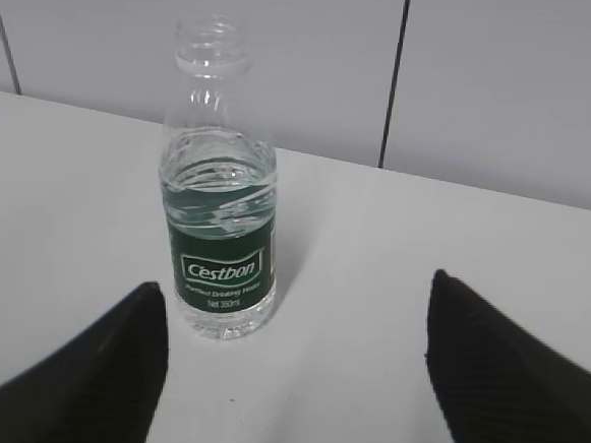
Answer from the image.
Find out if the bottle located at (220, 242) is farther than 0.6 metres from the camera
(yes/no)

no

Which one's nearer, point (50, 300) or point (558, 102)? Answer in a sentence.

It looks like point (50, 300) is nearer.

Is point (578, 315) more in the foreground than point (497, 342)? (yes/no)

no

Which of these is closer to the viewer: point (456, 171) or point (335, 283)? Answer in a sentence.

Point (335, 283) is nearer the lens.

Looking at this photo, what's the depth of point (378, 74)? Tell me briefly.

Approximately 0.444 metres.

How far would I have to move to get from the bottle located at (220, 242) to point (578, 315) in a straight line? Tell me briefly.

About 0.250 metres.

